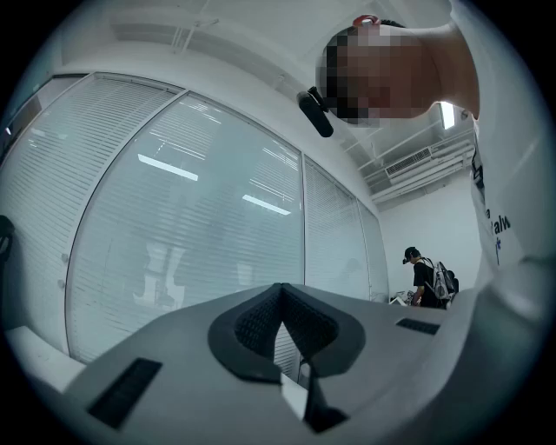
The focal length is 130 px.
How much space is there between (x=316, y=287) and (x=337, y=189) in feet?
3.420

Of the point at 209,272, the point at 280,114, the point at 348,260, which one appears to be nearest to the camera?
the point at 209,272

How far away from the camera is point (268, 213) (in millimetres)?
693

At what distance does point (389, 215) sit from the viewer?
6.877 feet

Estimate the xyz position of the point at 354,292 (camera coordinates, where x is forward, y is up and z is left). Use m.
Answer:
(0.954, -0.619, -0.655)

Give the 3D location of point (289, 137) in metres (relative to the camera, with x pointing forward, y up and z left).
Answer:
(1.068, 0.752, -0.099)

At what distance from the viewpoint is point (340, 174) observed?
1531mm

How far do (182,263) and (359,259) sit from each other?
1393 mm

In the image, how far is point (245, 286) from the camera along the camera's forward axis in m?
0.506

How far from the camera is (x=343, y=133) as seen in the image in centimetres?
182.4

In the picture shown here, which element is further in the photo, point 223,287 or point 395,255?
point 395,255

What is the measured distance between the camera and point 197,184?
20.01 inches

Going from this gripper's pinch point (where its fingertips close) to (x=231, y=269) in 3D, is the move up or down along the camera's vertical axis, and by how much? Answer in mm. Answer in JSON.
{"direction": "down", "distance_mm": 146}

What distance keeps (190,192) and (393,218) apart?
296.9cm

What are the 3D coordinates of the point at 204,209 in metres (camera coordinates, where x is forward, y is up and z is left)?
(0.501, 0.045, 0.307)

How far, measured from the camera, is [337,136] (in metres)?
1.905

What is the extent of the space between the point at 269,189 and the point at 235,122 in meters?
0.552

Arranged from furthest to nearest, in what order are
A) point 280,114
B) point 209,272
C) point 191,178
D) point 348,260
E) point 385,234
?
point 385,234 > point 280,114 > point 348,260 > point 191,178 > point 209,272

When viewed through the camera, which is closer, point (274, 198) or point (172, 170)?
point (172, 170)

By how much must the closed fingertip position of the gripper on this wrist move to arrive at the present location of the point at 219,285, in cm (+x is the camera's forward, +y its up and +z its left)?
(33.8, -19.6, 23.5)

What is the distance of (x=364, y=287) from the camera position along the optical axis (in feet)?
3.569

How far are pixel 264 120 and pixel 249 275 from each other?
45.22 inches

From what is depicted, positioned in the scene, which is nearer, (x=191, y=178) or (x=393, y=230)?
(x=191, y=178)

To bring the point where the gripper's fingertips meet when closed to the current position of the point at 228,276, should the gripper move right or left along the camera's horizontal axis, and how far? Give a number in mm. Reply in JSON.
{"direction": "left", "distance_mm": 206}

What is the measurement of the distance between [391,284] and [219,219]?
2.595 meters

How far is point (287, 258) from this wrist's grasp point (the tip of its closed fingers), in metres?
0.584

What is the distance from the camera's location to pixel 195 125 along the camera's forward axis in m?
0.567
